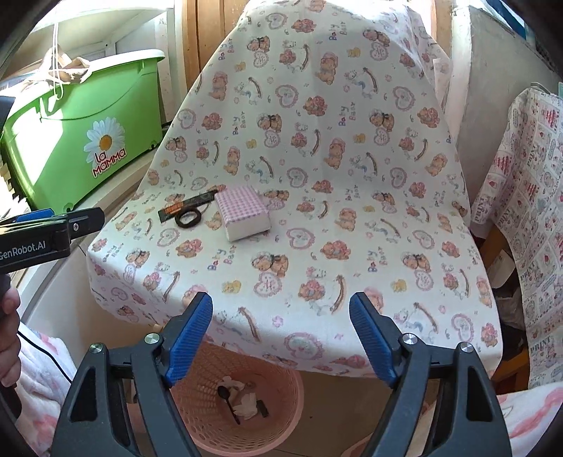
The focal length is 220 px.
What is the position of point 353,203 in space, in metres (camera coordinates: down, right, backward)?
(-0.049, 0.104, -0.298)

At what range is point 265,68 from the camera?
0.789 ft

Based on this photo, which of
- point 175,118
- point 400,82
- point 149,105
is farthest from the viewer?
point 149,105

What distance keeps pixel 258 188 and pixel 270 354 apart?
239 millimetres

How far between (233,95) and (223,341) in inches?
13.28

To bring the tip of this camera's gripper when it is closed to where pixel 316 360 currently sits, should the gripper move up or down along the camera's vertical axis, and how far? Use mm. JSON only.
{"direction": "down", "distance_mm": 70}

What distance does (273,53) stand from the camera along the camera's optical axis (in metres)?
0.224

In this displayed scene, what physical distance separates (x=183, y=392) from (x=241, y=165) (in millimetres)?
434

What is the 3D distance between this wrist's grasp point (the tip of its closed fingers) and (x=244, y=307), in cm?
6.8

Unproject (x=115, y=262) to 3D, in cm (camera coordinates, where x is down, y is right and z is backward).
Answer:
(3.3, -21.3, -21.6)

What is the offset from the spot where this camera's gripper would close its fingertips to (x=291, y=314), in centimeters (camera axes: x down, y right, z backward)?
(3.0, 0.8, -4.8)

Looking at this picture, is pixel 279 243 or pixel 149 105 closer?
pixel 279 243

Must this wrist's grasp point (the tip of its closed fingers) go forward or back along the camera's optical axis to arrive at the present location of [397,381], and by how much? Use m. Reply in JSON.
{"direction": "back", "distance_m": 0.075}

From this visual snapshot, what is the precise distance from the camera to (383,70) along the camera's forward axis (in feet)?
0.657

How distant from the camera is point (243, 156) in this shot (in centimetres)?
33.1

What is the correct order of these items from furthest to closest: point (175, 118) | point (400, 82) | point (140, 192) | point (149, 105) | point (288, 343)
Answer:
point (149, 105) → point (140, 192) → point (175, 118) → point (400, 82) → point (288, 343)

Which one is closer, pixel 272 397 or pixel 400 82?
pixel 400 82

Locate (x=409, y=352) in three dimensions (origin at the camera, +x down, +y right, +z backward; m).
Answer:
(0.042, 0.047, -0.061)

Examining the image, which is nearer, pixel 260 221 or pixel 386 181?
pixel 260 221

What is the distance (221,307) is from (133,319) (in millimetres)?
301

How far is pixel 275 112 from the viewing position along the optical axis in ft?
0.916

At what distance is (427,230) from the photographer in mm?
252

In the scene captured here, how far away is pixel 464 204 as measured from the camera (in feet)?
0.893

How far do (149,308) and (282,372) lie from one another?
0.286 m

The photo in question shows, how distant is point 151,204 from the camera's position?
1.022ft

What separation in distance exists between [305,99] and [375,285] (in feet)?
0.839

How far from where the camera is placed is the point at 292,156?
31.6cm
